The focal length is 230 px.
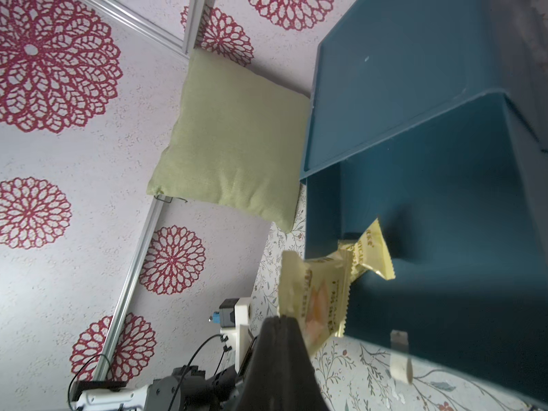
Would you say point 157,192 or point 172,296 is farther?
point 172,296

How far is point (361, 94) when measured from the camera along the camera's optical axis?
0.216 metres

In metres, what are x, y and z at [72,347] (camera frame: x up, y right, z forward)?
(-0.368, -0.558, 0.658)

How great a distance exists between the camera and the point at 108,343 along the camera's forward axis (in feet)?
2.234

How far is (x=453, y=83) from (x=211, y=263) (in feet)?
2.622

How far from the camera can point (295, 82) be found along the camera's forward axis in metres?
0.730

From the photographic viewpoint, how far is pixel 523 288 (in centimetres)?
14.2

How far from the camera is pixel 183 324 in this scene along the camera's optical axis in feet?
2.589

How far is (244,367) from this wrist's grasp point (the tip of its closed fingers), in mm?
302

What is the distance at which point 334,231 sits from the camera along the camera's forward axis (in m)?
0.282

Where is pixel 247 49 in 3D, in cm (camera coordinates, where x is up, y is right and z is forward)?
(41.8, -7.6, 65.5)

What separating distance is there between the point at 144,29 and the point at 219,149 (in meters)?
0.416

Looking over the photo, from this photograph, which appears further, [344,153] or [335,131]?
[335,131]

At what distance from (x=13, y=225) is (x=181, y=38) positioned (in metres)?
0.643

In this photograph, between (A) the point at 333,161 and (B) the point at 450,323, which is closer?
(B) the point at 450,323

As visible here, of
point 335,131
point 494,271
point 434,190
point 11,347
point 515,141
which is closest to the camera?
point 515,141

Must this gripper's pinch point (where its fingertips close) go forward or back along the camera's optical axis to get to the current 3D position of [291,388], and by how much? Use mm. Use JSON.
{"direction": "back", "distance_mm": 34}

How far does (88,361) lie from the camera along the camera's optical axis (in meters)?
0.676

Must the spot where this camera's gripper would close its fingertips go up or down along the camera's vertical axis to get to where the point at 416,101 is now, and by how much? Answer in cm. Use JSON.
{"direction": "up", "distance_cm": 11.8}

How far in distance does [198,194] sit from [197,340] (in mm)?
507

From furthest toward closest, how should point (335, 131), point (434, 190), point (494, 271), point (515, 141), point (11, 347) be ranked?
point (11, 347)
point (335, 131)
point (434, 190)
point (494, 271)
point (515, 141)

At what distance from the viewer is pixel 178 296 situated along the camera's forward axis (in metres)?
0.777

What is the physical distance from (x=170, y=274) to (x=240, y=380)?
51.8 centimetres

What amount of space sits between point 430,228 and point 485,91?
0.364ft

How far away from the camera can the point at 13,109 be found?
22.73 inches

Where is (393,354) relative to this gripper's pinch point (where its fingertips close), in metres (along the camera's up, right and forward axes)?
(-0.054, 0.086, 0.074)

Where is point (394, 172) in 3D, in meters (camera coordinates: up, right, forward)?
(0.033, 0.130, 0.242)
